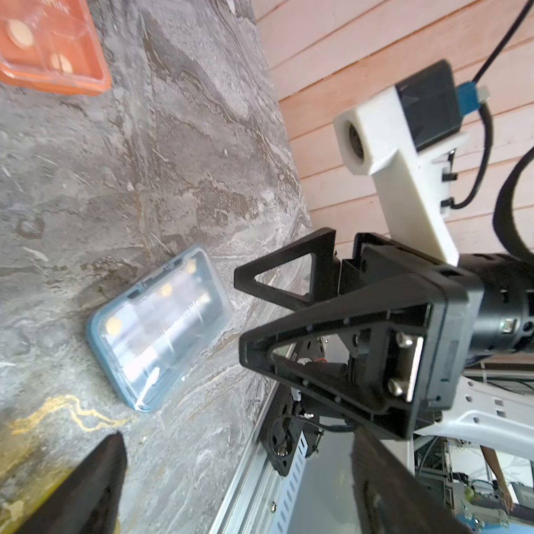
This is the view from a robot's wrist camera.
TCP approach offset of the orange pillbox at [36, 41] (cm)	13
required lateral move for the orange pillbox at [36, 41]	left
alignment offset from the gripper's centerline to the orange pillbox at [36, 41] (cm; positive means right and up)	[-10, 12]
